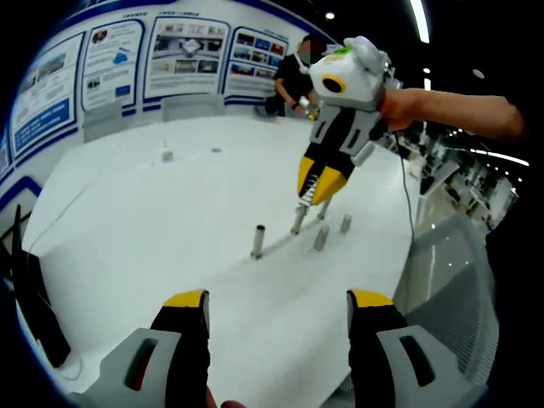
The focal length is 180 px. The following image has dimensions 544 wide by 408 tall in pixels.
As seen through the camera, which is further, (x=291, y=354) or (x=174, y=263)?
(x=174, y=263)

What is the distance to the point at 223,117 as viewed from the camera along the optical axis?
1.011m

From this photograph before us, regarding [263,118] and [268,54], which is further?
[268,54]

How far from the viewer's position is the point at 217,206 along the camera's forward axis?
0.328m

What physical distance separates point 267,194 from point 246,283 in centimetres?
21.6

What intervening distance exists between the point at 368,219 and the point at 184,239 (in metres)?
0.390

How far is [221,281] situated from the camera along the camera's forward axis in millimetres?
212

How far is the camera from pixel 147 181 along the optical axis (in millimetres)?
343

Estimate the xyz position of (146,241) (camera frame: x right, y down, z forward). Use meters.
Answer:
(-0.200, 0.052, 0.226)

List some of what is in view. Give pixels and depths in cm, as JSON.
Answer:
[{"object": "spring", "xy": [316, 180], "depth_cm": 21.1}]

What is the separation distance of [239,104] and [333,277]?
2.545m

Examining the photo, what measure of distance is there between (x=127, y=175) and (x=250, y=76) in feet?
7.800

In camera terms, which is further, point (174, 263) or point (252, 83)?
point (252, 83)

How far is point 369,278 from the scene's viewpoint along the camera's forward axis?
253 millimetres

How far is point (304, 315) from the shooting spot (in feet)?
0.635

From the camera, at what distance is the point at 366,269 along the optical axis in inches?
10.52

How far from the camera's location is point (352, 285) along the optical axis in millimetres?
240

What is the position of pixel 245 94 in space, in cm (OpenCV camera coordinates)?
(-41.5, -158.3, 213.4)
